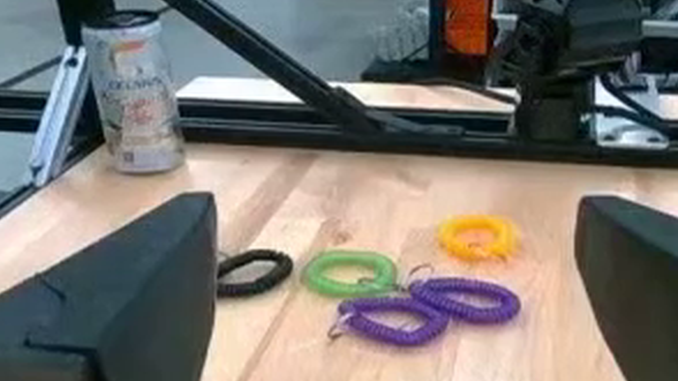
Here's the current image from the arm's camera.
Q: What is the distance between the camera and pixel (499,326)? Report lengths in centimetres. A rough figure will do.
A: 49 cm.
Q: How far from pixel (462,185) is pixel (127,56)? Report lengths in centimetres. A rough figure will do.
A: 28 cm.
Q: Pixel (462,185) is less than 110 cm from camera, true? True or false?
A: True.
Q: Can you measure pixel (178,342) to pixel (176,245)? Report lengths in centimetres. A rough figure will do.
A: 1 cm.
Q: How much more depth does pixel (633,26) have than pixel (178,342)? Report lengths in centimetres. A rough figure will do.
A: 48 cm.
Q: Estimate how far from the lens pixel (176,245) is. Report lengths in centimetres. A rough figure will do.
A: 9 cm.
